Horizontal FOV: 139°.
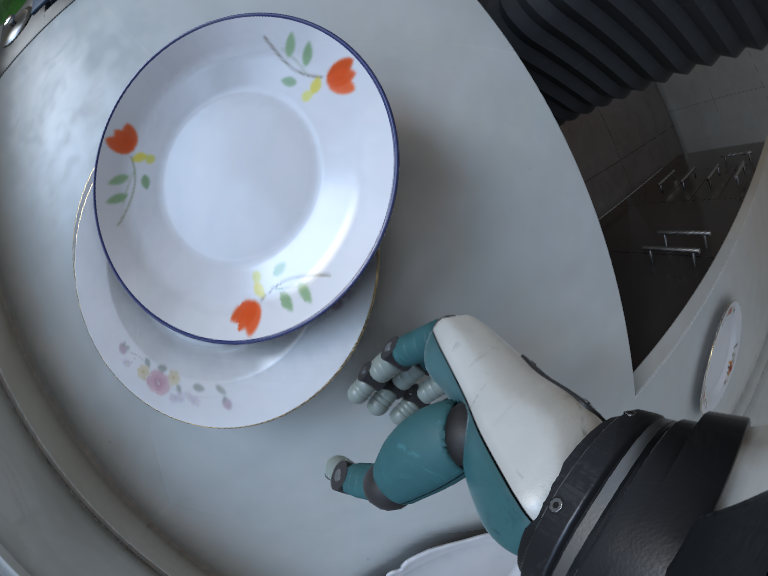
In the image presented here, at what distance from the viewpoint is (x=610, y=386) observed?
0.301m

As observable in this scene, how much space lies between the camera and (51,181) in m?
0.163

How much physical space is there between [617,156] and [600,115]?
0.226 m

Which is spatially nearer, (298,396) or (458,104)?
(298,396)

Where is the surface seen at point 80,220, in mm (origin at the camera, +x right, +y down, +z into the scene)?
(-222, -49, 152)

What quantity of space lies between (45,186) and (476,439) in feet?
1.241

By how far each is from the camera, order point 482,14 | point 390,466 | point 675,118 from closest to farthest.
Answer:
point 390,466, point 482,14, point 675,118

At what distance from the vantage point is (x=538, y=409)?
7.0 cm

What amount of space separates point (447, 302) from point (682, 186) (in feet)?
4.316

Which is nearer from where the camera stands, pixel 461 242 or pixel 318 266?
pixel 318 266

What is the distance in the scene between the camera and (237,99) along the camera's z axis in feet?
0.523

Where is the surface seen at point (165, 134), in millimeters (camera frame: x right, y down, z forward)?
(-145, -102, 157)

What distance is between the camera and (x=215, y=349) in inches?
7.63

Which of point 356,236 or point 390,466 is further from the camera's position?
point 356,236

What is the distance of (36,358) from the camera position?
0.175m

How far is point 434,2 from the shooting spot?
21.1cm

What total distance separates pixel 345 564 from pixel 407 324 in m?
0.298

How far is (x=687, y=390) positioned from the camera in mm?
363

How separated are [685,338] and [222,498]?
0.656 metres

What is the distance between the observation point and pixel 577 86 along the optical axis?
414mm

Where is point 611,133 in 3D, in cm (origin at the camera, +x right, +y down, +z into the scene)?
(115.9, -78.7, 118.3)

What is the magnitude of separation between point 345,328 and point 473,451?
126mm

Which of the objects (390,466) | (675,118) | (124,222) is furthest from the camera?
(675,118)
